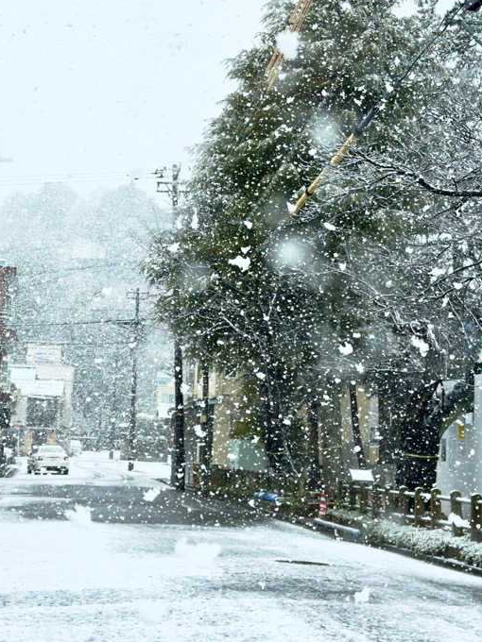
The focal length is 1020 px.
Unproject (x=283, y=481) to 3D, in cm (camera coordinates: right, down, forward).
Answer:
(139, 531, 3412)

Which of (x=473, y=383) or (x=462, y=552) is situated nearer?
(x=462, y=552)

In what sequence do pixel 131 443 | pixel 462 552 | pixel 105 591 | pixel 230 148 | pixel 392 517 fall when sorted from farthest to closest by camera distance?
pixel 131 443
pixel 230 148
pixel 392 517
pixel 462 552
pixel 105 591

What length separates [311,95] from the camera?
3086 centimetres

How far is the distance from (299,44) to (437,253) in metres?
15.3

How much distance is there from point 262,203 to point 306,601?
20032mm

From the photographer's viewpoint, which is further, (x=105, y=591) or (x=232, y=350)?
(x=232, y=350)

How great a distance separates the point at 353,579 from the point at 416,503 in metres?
7.14

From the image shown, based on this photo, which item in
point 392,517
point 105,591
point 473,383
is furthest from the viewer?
point 473,383

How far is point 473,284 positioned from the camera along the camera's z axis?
23.3 m

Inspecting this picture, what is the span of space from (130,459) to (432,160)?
55.7 m

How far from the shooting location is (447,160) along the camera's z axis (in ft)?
54.9

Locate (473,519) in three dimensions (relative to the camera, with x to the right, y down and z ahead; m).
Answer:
(4.01, 3.41, 17.82)

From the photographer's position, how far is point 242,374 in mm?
38175

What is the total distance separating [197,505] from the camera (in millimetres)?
33504

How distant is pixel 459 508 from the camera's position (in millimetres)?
19201

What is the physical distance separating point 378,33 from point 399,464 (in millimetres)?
12569

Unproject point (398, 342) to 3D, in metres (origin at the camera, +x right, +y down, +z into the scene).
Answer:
(4.02, 0.54, 26.12)

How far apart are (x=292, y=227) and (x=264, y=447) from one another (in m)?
18.1

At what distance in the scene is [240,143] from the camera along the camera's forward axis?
32.1 meters

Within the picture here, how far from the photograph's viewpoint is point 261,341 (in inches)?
1261

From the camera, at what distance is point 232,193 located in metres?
32.7

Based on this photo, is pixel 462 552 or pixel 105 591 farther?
pixel 462 552
